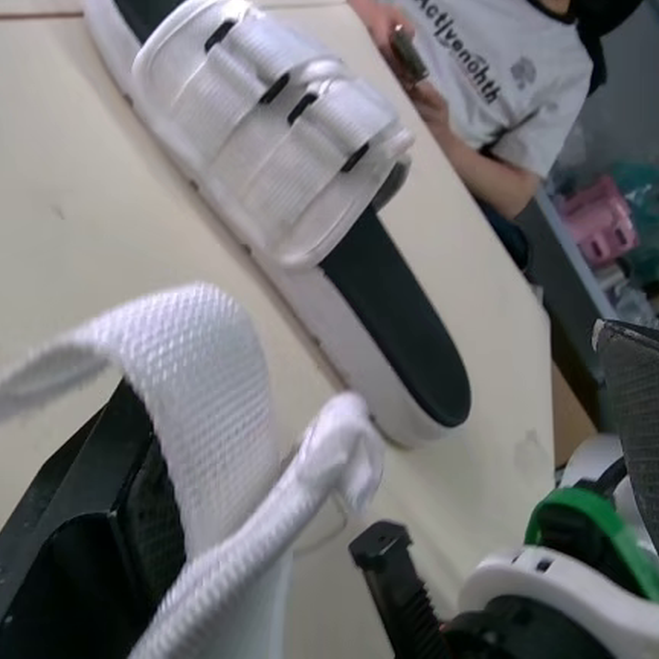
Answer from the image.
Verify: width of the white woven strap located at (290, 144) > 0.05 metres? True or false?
True.
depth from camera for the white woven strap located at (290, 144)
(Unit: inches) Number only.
9.2
